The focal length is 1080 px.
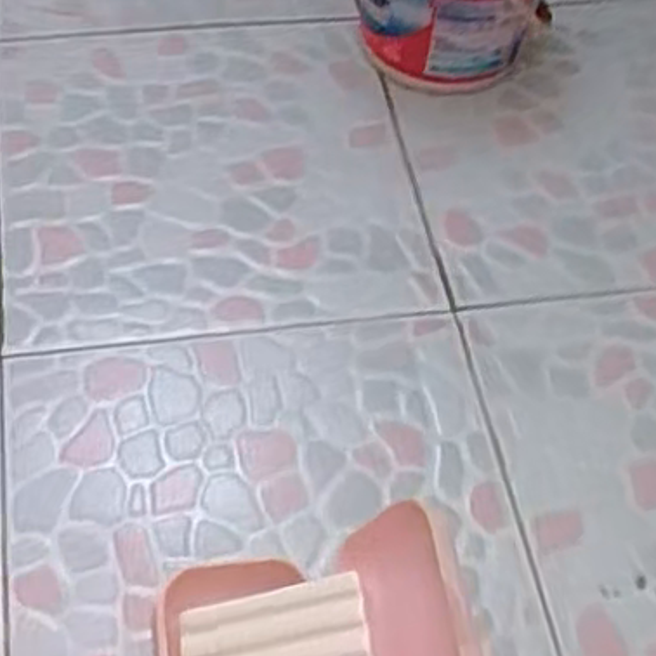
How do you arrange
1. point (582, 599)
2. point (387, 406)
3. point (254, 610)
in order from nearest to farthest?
point (254, 610) < point (582, 599) < point (387, 406)

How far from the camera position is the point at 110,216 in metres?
0.739

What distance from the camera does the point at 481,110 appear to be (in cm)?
81.4

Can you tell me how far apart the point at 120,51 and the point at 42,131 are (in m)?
0.101

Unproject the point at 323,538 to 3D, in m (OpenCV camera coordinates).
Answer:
(-0.003, 0.122, 0.630)

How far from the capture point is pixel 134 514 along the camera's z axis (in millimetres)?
625

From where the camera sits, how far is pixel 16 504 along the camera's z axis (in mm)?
618

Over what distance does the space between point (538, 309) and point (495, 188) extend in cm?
10.4

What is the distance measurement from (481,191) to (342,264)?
0.396 ft

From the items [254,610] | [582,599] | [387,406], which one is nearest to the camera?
[254,610]

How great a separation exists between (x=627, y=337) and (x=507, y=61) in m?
0.242

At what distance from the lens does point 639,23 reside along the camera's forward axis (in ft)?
2.957

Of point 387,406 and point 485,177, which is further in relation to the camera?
point 485,177

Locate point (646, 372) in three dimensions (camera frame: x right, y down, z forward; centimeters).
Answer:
(20.4, 2.8, 70.4)

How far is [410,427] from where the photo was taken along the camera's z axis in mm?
670

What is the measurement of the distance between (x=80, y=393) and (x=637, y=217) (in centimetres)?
40.9

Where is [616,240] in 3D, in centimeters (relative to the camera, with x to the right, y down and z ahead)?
(20.3, -6.2, 76.8)

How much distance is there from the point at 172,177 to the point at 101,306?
0.118m

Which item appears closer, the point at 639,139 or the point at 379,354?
the point at 379,354

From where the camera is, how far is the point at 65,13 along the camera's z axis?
32.96 inches

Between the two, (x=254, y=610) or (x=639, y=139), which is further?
(x=639, y=139)

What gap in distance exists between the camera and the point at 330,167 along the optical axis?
78.3 centimetres

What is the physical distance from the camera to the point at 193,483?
638 millimetres
